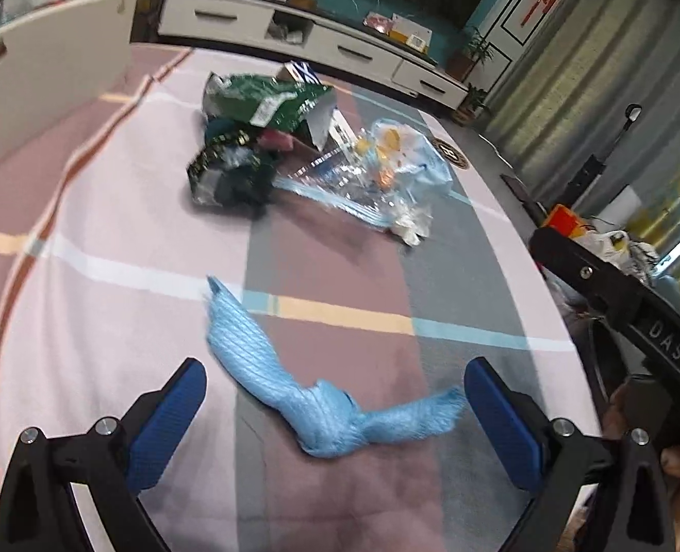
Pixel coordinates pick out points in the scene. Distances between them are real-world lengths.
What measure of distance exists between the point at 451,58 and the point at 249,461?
2589mm

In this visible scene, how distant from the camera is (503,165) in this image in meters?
2.201

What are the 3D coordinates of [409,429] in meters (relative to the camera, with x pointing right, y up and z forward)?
(0.035, -0.077, 0.144)

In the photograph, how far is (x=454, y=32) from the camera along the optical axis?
1697 millimetres

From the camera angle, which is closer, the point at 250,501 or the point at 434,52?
the point at 250,501

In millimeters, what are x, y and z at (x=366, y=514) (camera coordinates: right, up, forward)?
(15, -129, 135)

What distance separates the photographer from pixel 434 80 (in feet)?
5.890

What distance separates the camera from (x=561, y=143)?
1.808 m

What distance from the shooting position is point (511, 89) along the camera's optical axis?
211.3 centimetres

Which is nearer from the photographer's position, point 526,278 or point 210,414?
point 210,414

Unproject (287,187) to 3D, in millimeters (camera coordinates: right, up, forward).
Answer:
(-38, 64, 221)

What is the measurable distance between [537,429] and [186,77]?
44.7 centimetres

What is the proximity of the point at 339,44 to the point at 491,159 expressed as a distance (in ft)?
4.569

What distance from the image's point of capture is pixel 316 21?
134.0 cm

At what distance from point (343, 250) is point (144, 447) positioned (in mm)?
197

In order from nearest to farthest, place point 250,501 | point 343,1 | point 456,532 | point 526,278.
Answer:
point 250,501 < point 456,532 < point 526,278 < point 343,1

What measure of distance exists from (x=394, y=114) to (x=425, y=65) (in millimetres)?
1701

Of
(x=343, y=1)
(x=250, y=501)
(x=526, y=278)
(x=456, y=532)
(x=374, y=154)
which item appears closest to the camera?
(x=250, y=501)

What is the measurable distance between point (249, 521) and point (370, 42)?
6.741ft

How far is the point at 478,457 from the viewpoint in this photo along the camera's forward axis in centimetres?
18.2

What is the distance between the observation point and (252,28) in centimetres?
127.6

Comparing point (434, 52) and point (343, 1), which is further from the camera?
point (434, 52)

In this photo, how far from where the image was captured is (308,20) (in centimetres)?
133.9
